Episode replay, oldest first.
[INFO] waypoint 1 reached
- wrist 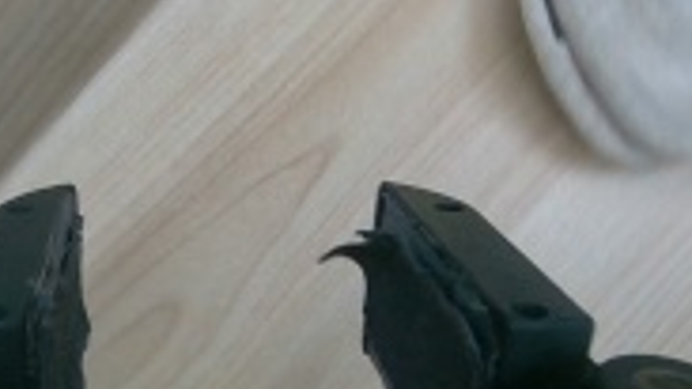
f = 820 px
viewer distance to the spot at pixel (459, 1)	0.194 m
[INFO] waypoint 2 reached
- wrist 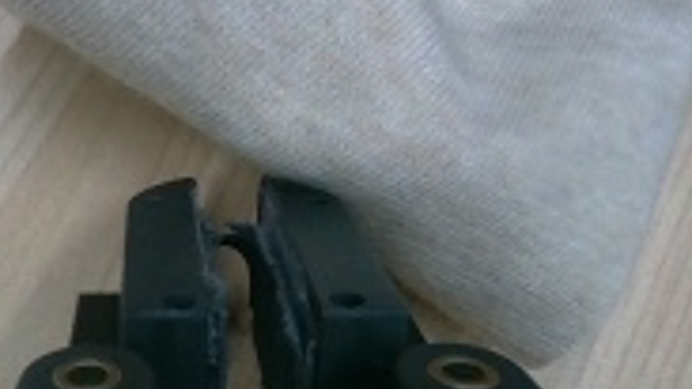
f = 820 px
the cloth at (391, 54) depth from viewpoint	0.090 m
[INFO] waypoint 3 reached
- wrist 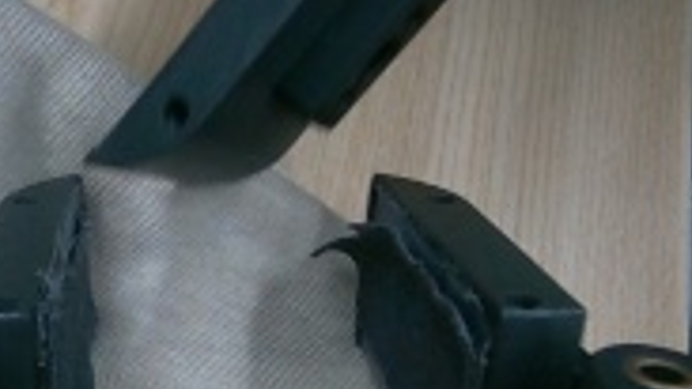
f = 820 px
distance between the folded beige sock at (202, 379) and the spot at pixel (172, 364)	0.006 m
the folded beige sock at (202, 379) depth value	0.097 m
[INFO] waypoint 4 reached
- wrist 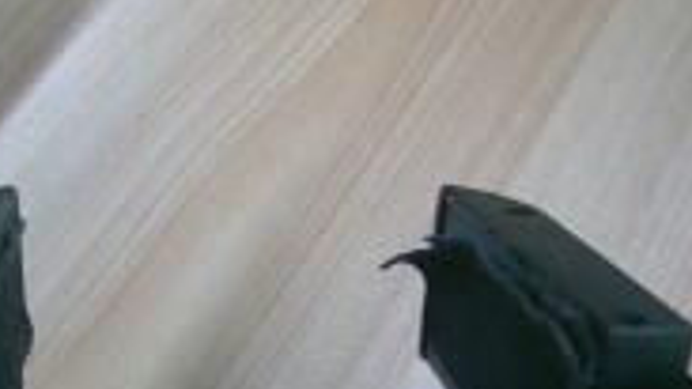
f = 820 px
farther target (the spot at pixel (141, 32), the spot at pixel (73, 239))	the spot at pixel (141, 32)
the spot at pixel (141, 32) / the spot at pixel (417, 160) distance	0.065 m
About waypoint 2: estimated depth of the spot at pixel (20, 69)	0.107 m
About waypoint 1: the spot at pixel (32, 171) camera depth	0.172 m
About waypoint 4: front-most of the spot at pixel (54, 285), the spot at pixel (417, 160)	the spot at pixel (54, 285)
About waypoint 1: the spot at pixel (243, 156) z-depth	0.182 m
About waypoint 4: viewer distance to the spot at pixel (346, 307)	0.162 m
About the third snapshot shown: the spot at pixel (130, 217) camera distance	0.098 m
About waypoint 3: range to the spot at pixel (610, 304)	0.152 m
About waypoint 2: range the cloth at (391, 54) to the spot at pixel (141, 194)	0.034 m
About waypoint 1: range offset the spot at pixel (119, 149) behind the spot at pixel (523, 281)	0.084 m
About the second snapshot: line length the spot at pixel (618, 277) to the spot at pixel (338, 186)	0.039 m
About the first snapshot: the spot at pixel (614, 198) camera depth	0.198 m
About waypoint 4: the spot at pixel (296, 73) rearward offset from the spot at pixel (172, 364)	0.034 m
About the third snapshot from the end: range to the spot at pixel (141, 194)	0.100 m
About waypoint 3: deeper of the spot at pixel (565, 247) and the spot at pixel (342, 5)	the spot at pixel (565, 247)
